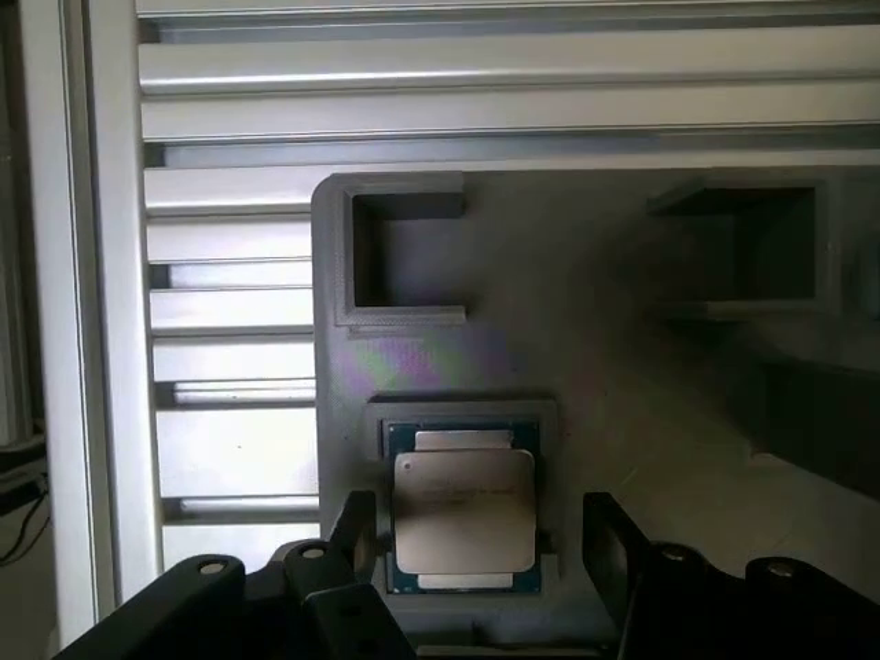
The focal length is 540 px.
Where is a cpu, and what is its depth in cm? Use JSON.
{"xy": [464, 510], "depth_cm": 15.7}
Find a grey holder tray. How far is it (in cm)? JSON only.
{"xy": [578, 387], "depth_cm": 17.1}
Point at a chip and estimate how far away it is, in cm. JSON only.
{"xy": [475, 543], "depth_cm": 15.8}
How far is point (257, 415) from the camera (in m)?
0.179
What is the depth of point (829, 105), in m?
0.171
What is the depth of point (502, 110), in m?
0.173
